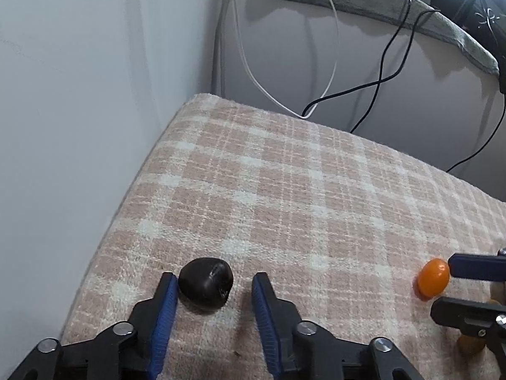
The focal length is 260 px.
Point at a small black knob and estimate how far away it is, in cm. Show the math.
Position in the image: (204, 280)
Endpoints: (179, 285), (232, 285)
Size in the image = 232 - 179 = 53 px
True size ≈ 2.4 cm
Depth = focal length · true size / size in the image = 260 · 2.4 / 53 = 11.8 cm
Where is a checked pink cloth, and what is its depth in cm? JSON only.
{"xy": [342, 217], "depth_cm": 16.2}
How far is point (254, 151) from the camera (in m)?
0.20
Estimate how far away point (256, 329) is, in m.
0.12
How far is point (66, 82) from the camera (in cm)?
7.7
